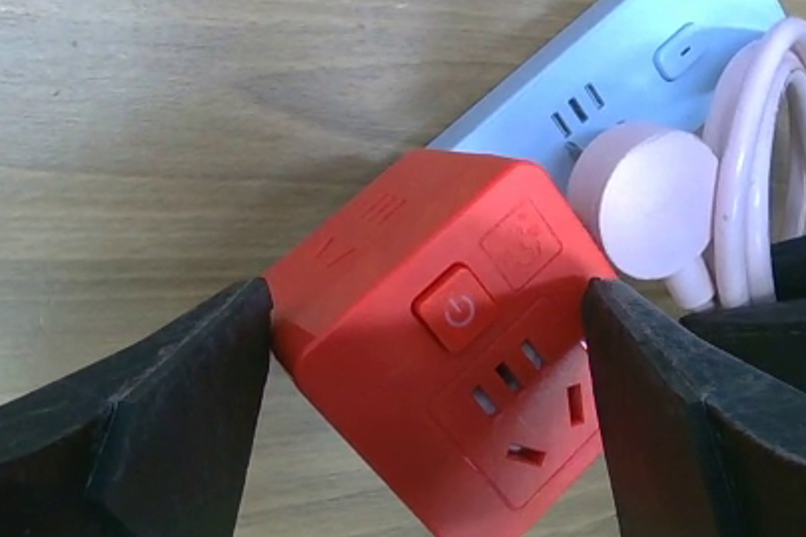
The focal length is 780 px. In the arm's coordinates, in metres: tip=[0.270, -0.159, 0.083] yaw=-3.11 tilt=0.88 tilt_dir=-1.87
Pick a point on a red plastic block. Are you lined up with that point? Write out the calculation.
Red plastic block: at (427, 306)
Where the gripper would land if it went straight down: (427, 293)
Error right in the image ≈ -0.005 m
Error up in the image ≈ 0.000 m
Image right, in the arm's axes = (cos(yaw), sin(yaw)) = (cos(-3.11), sin(-3.11)) = (-1.000, -0.032)
Image up, in the arm's axes = (-sin(yaw), cos(yaw)) = (0.032, -1.000)
Move = error right × image right + error up × image up = -0.005 × (-1.000, -0.032) + 0.000 × (0.032, -1.000) = (0.005, 0.000) m
Goal = tip + move = (0.270, -0.159) + (0.005, 0.000) = (0.275, -0.159) m
Distance to move = √(0.005² + 0.000²) = 0.005 m
Lined up (within 0.02 m)? 0.005 < 0.02, so yes
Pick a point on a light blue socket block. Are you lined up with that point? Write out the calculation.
Light blue socket block: at (645, 52)
Where the gripper would land if it went straight down: (427, 293)
Error right in the image ≈ 0.080 m
Error up in the image ≈ 0.054 m
Image right, in the arm's axes = (cos(yaw), sin(yaw)) = (cos(-3.11), sin(-3.11)) = (-1.000, -0.032)
Image up, in the arm's axes = (-sin(yaw), cos(yaw)) = (0.032, -1.000)
Move = error right × image right + error up × image up = 0.080 × (-1.000, -0.032) + 0.054 × (0.032, -1.000) = (-0.078, -0.057) m
Goal = tip + move = (0.270, -0.159) + (-0.078, -0.057) = (0.192, -0.216) m
Distance to move = √((-0.078)² + (-0.057)²) = 0.097 m
Lined up (within 0.02 m)? 0.097 ≥ 0.02, so no
